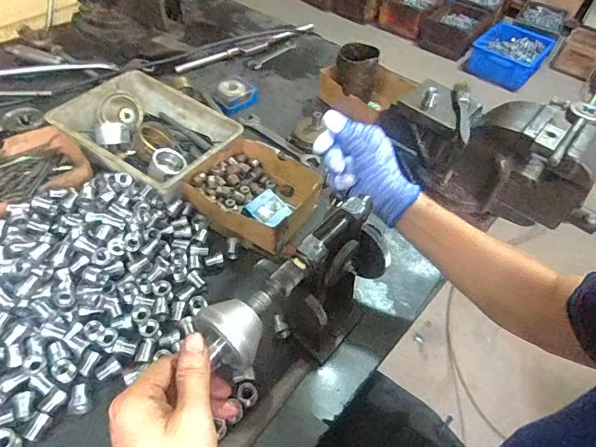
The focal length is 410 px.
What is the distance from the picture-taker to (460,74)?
7.500ft

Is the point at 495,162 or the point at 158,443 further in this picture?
the point at 495,162

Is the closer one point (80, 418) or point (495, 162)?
point (80, 418)

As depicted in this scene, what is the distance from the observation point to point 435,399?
105.1 cm

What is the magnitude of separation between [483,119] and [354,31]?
2183 mm

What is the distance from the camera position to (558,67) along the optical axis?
2269 mm

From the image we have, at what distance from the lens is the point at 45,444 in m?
0.38

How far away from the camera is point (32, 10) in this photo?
180.1cm

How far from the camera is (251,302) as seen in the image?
31.9 centimetres

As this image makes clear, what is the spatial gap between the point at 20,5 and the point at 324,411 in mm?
2129

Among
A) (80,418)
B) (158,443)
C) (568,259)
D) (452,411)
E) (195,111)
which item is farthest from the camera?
(568,259)

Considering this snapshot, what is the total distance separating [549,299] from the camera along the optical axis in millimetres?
412

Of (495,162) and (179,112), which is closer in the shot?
(495,162)

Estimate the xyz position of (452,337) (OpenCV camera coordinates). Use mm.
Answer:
(425, 314, 1130)

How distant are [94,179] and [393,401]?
0.52 metres

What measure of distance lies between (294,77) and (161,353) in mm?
634

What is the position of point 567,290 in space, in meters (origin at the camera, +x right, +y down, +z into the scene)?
(0.267, 0.066, 0.407)

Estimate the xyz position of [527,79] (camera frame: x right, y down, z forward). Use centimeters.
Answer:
(125.3, -78.8, 224.4)

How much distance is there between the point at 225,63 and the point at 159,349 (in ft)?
2.13

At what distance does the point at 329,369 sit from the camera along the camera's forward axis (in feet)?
1.50

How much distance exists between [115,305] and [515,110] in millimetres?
582

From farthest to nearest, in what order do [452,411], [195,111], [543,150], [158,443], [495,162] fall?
[452,411], [195,111], [495,162], [543,150], [158,443]

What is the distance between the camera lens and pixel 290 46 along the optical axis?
3.104 ft
